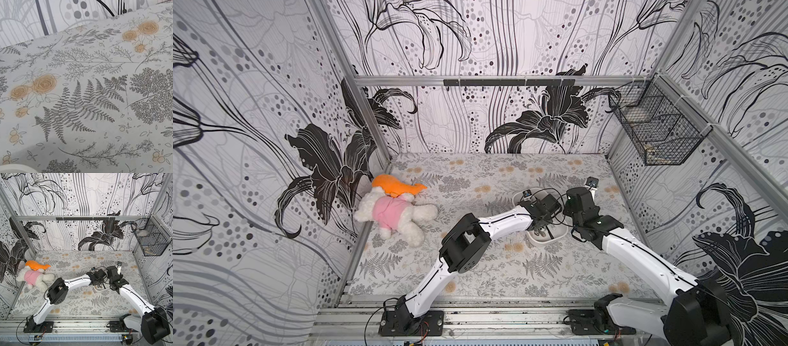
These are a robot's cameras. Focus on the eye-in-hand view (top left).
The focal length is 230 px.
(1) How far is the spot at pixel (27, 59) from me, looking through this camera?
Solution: About 0.464 metres
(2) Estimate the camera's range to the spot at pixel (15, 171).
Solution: About 0.254 metres
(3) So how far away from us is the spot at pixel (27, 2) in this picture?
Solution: About 0.471 metres
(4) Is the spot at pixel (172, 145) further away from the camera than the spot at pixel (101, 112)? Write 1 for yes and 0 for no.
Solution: 0
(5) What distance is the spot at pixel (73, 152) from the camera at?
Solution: About 0.320 metres
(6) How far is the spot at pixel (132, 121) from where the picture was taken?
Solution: About 0.326 metres
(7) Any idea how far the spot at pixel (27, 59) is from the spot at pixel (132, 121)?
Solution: About 0.230 metres
